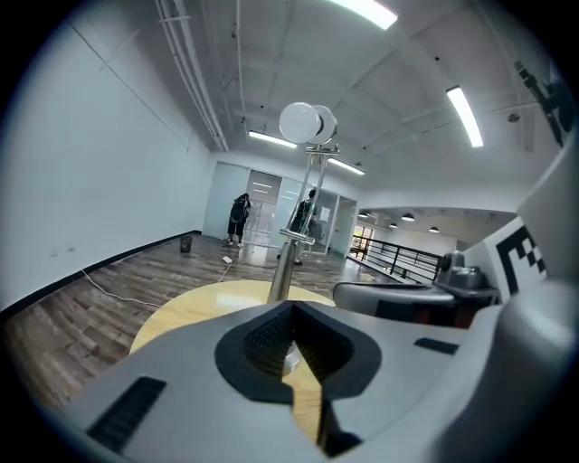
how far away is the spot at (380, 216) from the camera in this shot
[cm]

Approximately 504 cm

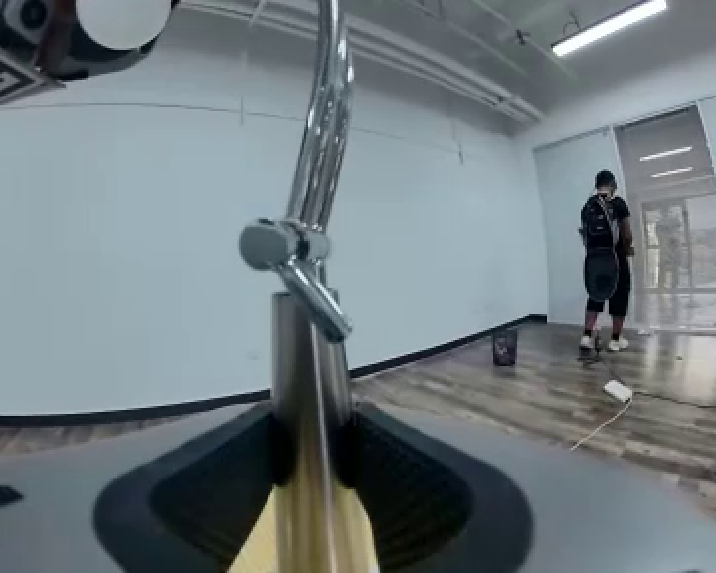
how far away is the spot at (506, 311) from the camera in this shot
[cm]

Approximately 377 cm

